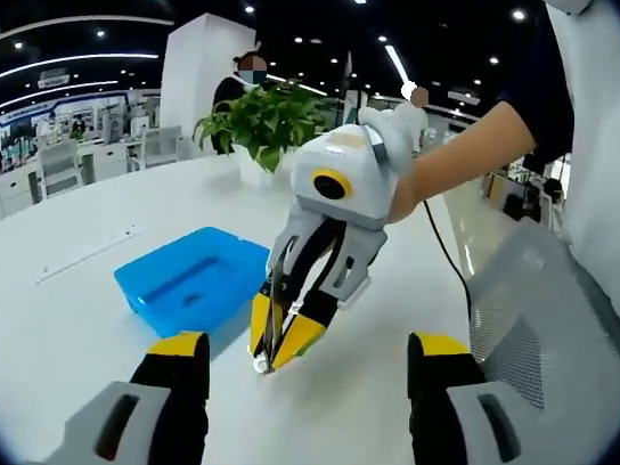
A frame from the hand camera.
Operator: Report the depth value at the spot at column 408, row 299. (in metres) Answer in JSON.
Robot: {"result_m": 0.317}
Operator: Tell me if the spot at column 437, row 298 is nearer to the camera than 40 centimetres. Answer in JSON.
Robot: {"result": true}
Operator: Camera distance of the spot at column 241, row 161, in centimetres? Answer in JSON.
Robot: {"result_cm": 73.9}
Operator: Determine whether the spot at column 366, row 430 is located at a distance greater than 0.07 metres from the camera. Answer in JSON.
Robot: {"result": true}
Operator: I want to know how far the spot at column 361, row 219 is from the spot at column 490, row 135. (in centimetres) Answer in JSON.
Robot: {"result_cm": 19.5}
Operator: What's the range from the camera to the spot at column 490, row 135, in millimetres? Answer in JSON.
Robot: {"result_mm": 199}
